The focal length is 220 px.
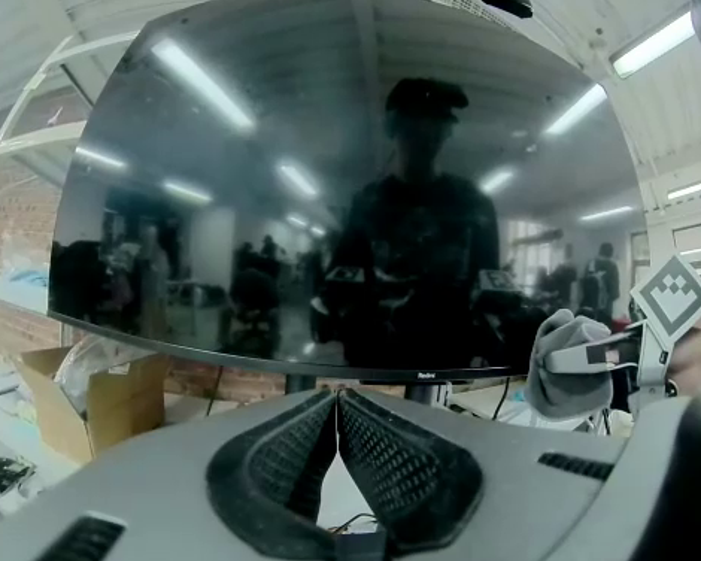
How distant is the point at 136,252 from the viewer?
23.2 cm

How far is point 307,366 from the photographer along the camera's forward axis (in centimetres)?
24.9

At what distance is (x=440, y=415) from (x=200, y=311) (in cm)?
27.4

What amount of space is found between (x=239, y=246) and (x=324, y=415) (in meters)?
0.218

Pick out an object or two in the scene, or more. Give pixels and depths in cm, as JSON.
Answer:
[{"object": "TV", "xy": [352, 187], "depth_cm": 25.0}]

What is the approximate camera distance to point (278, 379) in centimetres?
101.7

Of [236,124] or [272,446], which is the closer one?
[272,446]

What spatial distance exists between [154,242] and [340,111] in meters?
0.300

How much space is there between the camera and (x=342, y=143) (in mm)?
248

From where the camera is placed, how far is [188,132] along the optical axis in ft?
0.777

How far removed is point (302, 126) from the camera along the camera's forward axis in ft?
0.805

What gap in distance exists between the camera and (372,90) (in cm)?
24.7

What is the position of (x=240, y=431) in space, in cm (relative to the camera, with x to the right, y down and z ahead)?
(-3.6, 5.1, 6.1)

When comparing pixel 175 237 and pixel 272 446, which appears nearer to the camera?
pixel 272 446

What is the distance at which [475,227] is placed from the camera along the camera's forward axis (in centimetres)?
25.7

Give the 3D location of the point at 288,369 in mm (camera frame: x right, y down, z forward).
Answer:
(-72, 105, 248)

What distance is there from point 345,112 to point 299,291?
0.233 m

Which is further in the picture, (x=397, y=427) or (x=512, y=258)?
(x=512, y=258)
